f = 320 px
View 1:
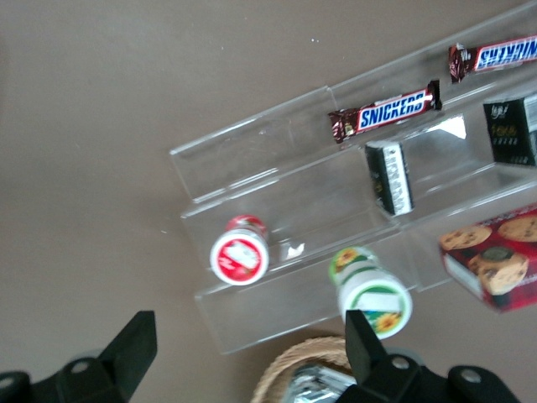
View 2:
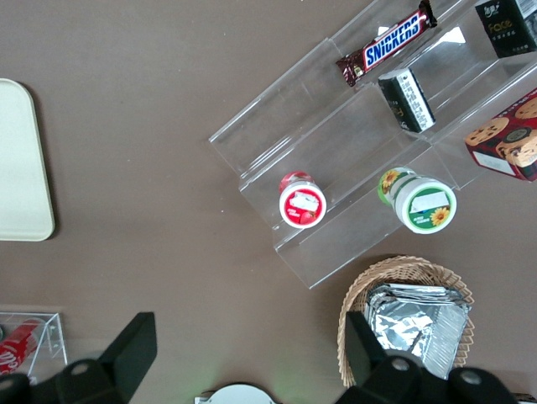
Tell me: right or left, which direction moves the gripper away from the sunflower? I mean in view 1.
left
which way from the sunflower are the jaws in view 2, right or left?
left
